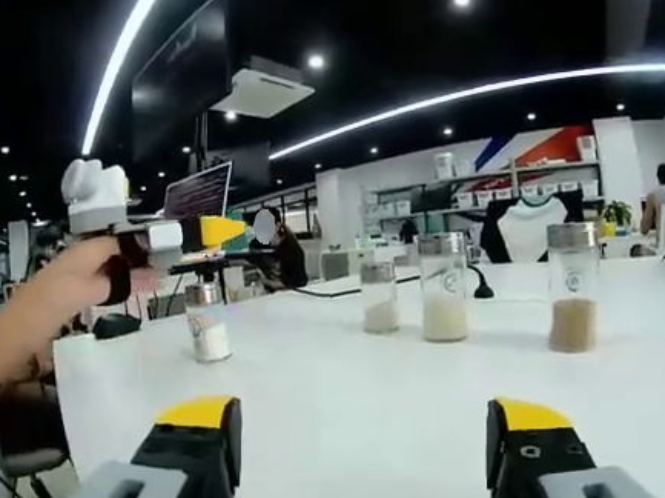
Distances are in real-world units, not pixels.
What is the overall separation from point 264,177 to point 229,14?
4.554 feet

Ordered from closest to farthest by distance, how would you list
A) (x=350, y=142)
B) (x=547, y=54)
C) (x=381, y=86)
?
(x=547, y=54) < (x=381, y=86) < (x=350, y=142)

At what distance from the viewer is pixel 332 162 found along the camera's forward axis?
19.568ft

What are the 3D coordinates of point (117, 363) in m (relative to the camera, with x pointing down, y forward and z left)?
(0.141, 0.327, 0.277)

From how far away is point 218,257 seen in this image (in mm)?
781

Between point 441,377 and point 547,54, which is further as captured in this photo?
point 547,54

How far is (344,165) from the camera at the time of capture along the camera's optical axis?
232.44 inches

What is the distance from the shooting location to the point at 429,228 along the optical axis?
3924 mm

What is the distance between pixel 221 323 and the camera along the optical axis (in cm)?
35.4

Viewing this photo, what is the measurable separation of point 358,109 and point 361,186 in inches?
68.45

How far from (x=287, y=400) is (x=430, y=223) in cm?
399.2

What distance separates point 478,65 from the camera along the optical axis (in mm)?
3139

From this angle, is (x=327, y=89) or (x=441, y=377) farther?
(x=327, y=89)

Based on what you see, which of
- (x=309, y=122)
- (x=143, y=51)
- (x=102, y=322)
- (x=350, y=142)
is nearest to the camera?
(x=102, y=322)

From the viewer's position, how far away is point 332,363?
319 millimetres

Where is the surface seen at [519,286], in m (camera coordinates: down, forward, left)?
(0.077, 0.591, -0.387)

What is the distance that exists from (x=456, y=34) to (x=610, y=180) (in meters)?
3.026

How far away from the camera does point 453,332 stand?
333 millimetres

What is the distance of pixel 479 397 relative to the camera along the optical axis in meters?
0.203

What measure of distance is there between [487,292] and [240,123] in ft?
15.049

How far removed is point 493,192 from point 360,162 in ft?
8.149

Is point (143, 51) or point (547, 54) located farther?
point (547, 54)

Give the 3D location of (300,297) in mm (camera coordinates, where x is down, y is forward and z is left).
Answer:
(118, 786, 80)
